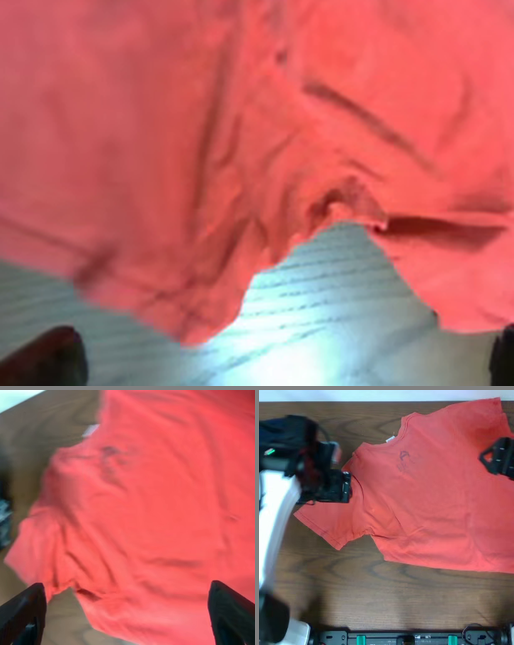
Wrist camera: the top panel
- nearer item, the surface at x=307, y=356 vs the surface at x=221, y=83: the surface at x=221, y=83
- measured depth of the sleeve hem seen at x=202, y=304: 11.1 inches
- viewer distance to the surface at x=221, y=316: 11.2 inches
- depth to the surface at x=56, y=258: 10.3 inches
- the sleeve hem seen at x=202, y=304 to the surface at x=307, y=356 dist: 2.7 inches
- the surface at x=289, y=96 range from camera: 10.1 inches
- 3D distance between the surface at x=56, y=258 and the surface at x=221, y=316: 3.4 inches
